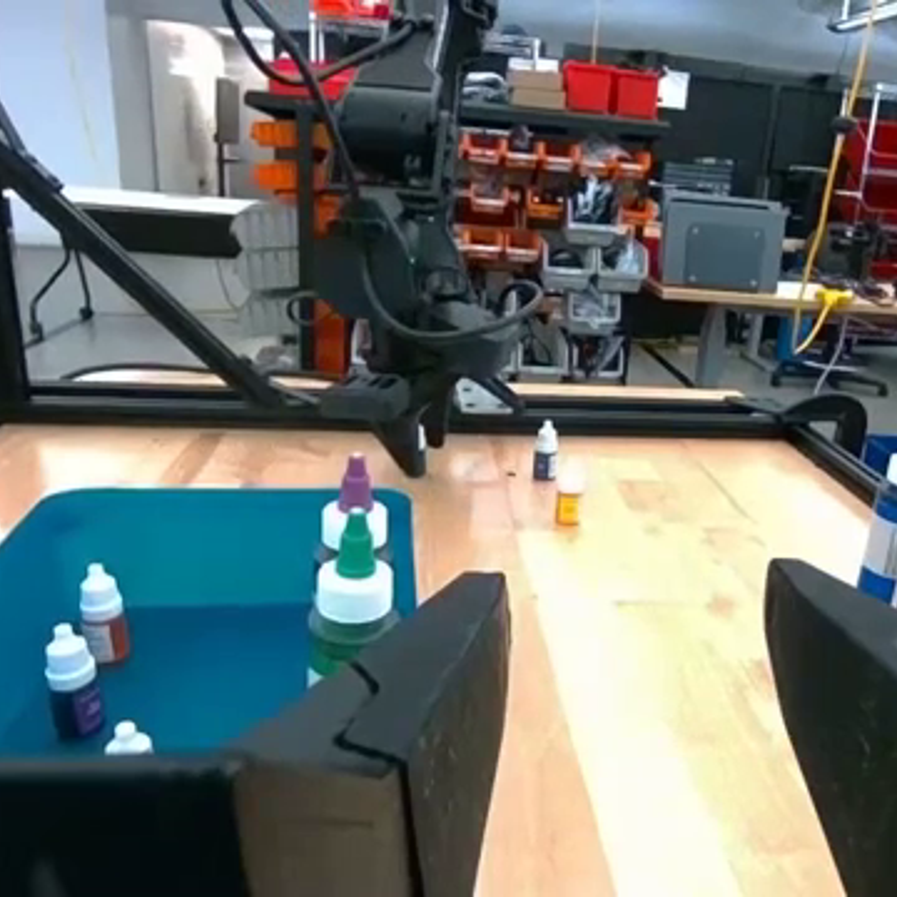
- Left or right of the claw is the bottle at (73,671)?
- The bottle at (73,671) lies to the gripper's left.
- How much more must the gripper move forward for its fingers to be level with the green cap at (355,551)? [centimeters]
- Projected onto the approach axis, the distance from the fingertips to the green cap at (355,551) comes to 16.8 centimeters.
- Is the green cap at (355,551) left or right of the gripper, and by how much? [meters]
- To line the gripper up with the green cap at (355,551), it needs to move 0.086 meters to the left.
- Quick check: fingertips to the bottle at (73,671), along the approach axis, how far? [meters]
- The approach-axis offset between the TCP and the bottle at (73,671) is 0.180 meters.
